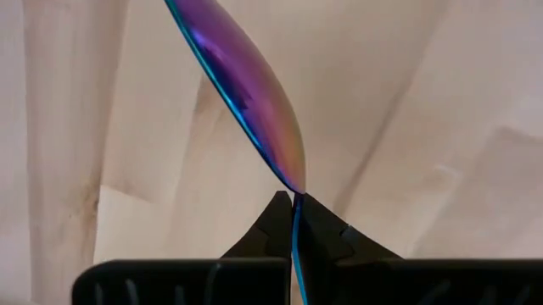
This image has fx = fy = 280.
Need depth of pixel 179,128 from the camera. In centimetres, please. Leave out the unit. 14.1
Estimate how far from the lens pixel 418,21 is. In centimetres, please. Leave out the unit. 11.3
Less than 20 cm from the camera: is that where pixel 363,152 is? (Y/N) Y
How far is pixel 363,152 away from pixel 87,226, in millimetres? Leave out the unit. 172
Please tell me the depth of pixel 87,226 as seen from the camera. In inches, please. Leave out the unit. 6.7
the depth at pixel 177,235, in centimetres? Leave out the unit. 16.6
